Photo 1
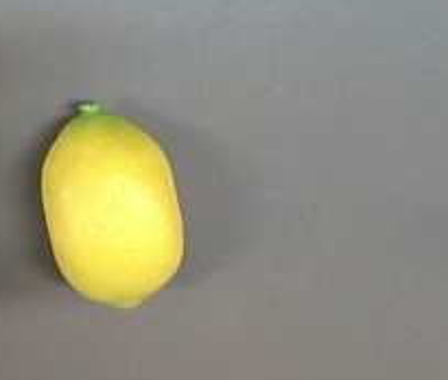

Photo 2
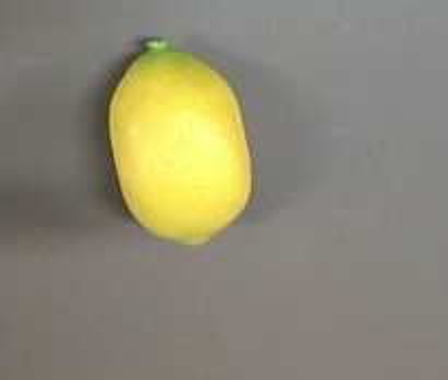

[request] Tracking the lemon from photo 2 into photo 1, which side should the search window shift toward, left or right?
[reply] Left.
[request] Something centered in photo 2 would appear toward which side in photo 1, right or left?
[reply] Left.
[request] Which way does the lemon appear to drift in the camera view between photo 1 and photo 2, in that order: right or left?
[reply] Right.
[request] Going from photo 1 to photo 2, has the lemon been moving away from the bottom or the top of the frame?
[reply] The bottom.
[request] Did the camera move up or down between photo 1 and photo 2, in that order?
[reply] Down.
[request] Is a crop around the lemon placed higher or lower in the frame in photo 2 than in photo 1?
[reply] Higher.
